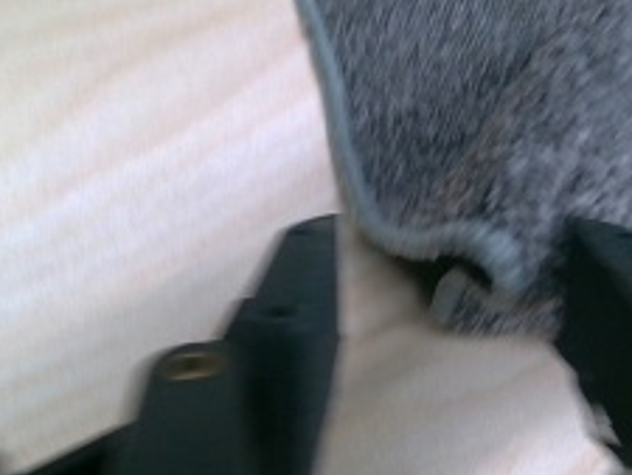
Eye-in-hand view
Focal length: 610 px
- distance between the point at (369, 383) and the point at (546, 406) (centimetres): 4.5
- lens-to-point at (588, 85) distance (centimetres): 13.7
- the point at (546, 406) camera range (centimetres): 14.6
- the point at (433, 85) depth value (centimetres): 17.1
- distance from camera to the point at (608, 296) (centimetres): 8.3
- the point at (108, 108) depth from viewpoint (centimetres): 16.0
